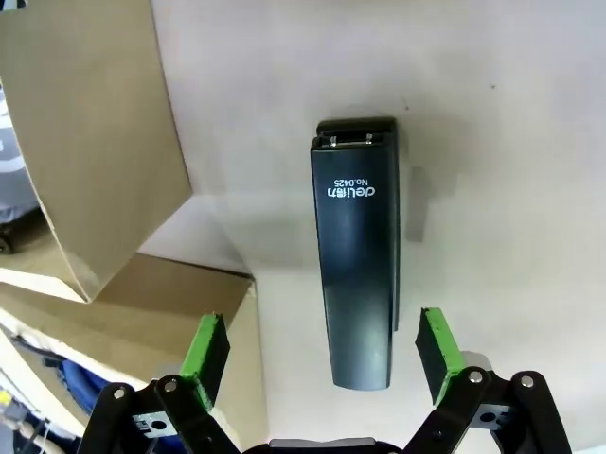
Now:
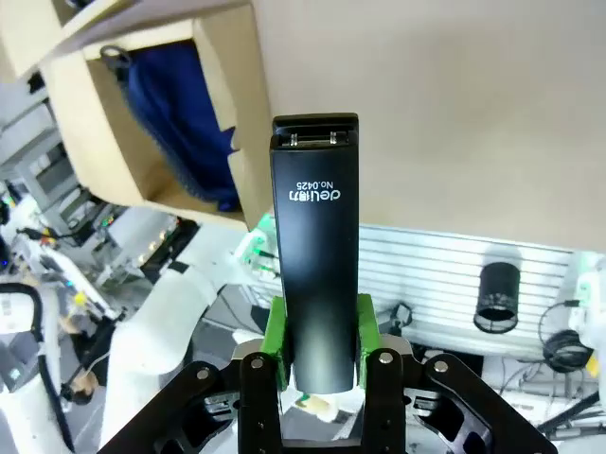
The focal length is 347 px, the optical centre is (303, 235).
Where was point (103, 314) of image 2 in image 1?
[31, 415]
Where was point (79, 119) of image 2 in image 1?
out of view
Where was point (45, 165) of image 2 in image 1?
out of view
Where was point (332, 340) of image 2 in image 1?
moved
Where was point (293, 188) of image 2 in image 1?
moved
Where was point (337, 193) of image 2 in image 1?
moved
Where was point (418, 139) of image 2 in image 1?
hidden
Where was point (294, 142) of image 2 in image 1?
moved
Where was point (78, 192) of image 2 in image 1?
out of view
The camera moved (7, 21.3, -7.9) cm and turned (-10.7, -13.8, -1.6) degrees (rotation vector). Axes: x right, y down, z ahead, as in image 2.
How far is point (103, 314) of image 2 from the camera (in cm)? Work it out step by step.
Same point in image 1: (31, 415)
Lens distortion: too large to triangulate
Estimated depth ≈ 207.4 cm
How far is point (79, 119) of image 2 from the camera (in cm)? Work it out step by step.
Same point in image 1: out of view, so can't triangulate
Estimated depth ≈ 39.6 cm
